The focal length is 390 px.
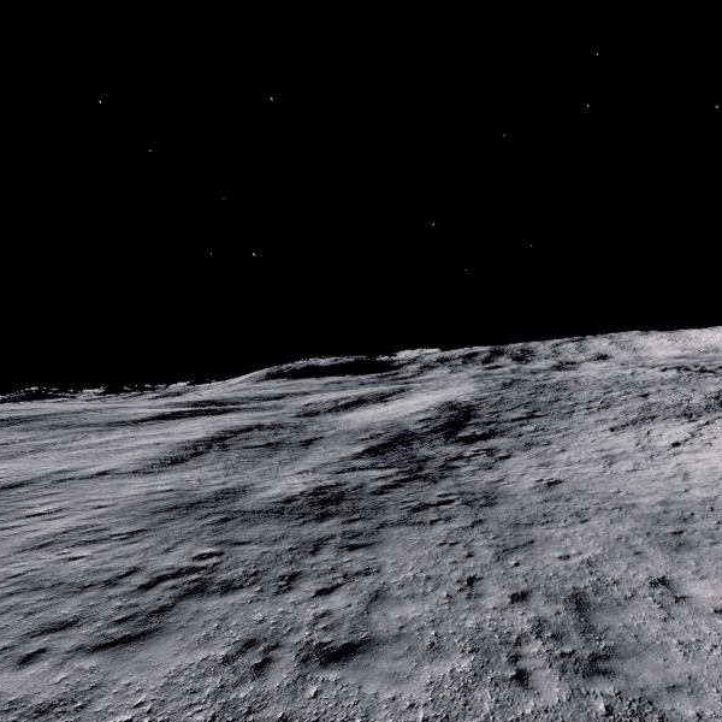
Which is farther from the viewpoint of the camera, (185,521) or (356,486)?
(356,486)

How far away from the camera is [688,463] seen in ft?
55.3

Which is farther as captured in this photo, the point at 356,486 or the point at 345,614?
the point at 356,486

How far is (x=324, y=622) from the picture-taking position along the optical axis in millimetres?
7481

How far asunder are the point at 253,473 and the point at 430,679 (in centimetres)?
1498

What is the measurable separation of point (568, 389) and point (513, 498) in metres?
28.4

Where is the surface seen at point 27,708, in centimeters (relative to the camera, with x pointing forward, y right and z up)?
(566, -488, -509)

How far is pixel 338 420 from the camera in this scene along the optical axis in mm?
37072

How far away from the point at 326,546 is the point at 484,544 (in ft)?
14.3

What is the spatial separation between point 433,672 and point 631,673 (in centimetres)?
305

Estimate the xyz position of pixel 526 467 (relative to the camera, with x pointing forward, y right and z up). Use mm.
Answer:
(18439, 7859, -5153)

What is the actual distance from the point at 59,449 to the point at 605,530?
34.7 m

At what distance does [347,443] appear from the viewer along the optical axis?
85.9 ft

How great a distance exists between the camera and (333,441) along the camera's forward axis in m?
27.1

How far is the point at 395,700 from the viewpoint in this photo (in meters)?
5.67

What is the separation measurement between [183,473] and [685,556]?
19.9 m

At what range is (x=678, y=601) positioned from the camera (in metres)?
7.85

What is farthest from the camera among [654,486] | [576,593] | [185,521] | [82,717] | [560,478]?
[560,478]

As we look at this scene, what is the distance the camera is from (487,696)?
225 inches

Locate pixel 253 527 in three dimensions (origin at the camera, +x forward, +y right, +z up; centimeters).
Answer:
(1227, -342, -535)

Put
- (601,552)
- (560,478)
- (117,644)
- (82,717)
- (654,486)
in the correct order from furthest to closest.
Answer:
1. (560,478)
2. (654,486)
3. (601,552)
4. (117,644)
5. (82,717)

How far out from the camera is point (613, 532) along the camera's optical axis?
11071 mm

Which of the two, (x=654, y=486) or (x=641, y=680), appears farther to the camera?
(x=654, y=486)
